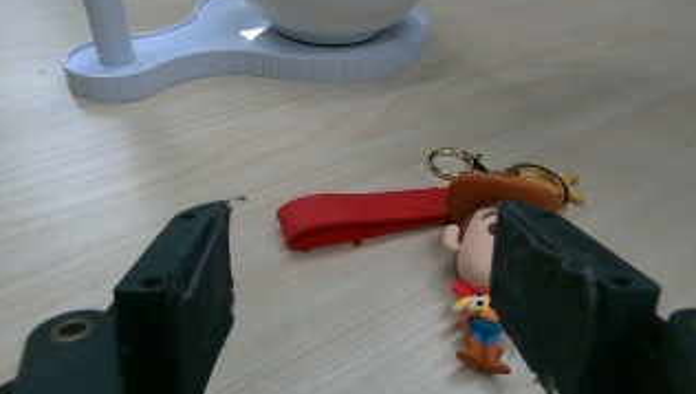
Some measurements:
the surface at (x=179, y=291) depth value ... 7.0 centimeters.
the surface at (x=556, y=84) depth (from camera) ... 31.9 centimeters.
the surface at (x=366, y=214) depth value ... 18.7 centimeters.
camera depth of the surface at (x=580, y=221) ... 21.4 centimeters.
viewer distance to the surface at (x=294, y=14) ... 27.3 centimeters.
